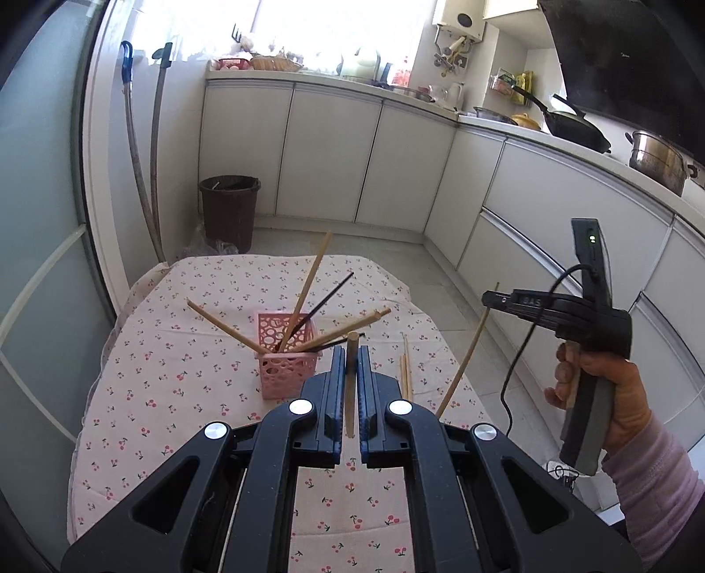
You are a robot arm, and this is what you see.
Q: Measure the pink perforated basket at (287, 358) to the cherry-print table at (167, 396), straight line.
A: roughly 7.8 in
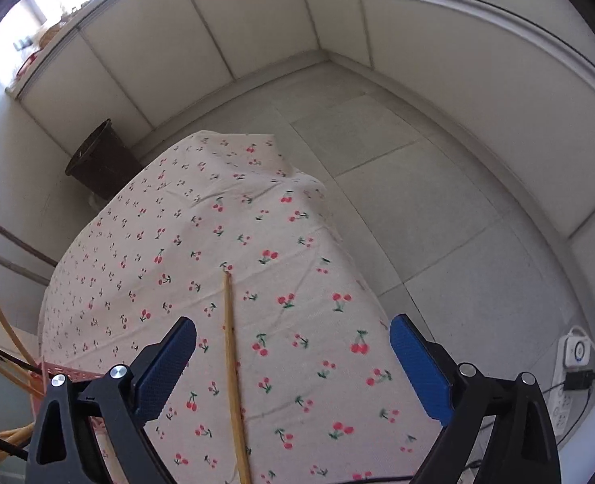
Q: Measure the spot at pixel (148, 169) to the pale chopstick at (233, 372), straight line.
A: roughly 13.6 in
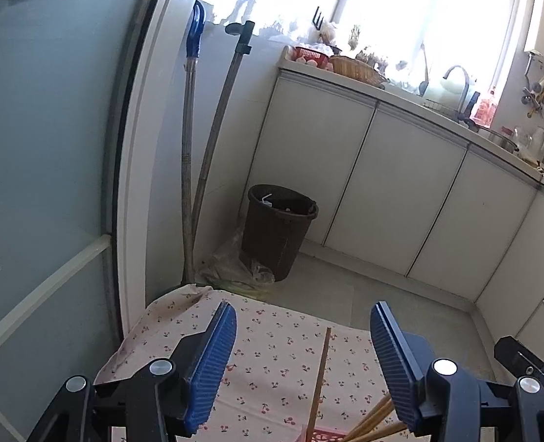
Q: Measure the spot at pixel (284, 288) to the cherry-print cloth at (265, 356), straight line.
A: roughly 24.9 in
